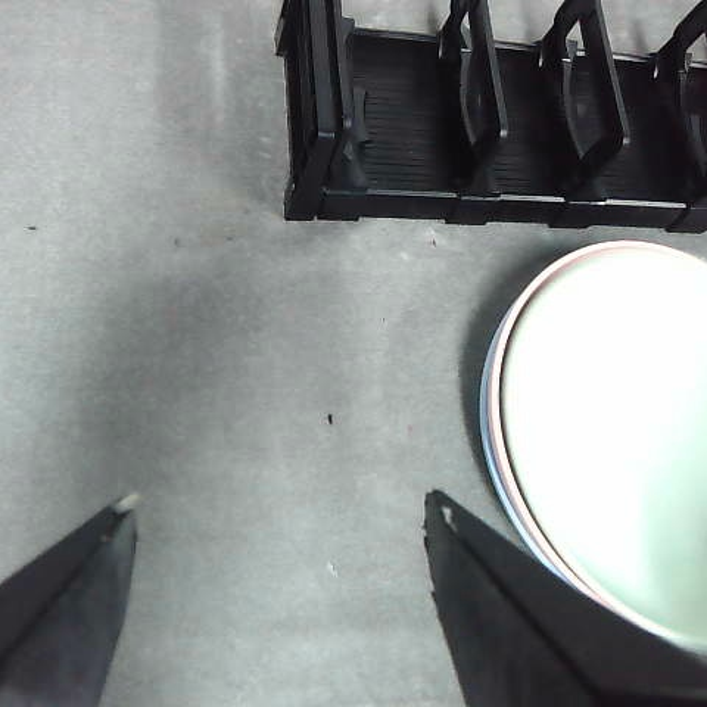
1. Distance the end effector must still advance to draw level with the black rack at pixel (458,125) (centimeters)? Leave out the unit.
30
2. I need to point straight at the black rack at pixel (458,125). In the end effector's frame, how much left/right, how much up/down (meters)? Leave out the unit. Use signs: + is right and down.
(0.10, -0.06)
